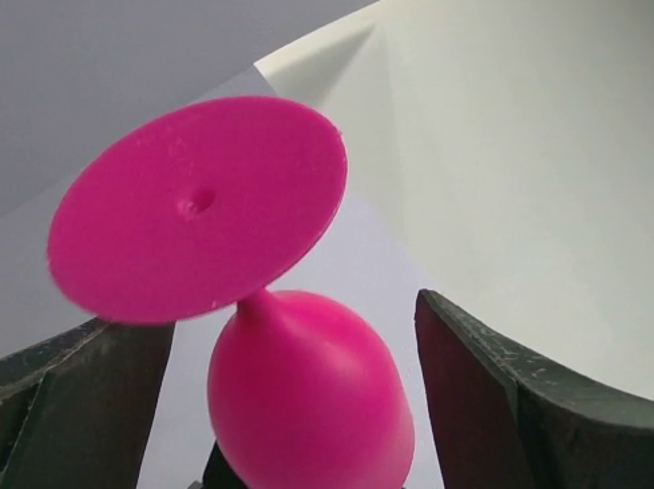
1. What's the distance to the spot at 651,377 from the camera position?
Estimated at 95.0 centimeters.
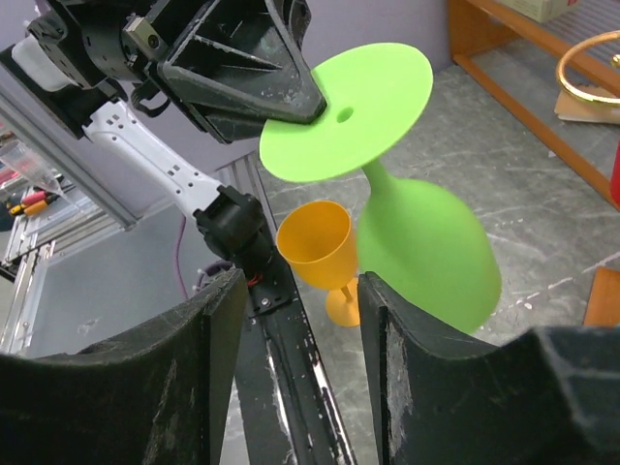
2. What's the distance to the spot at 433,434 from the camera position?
Estimated at 6.2 centimeters.
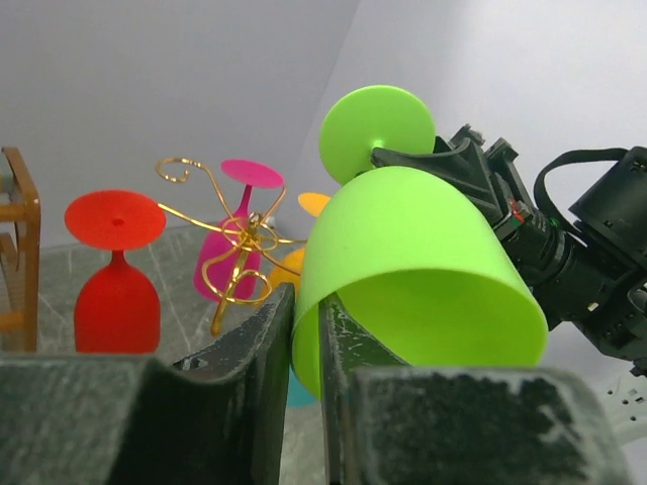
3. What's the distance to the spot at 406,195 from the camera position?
Estimated at 14.4 centimeters.
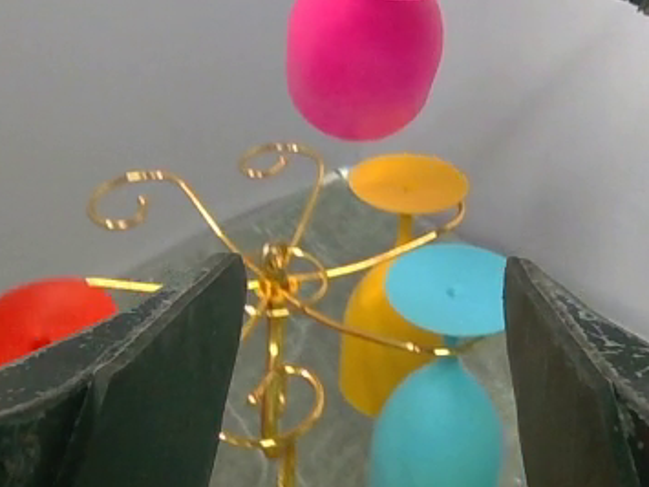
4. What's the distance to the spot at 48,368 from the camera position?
Estimated at 9.1 centimeters.
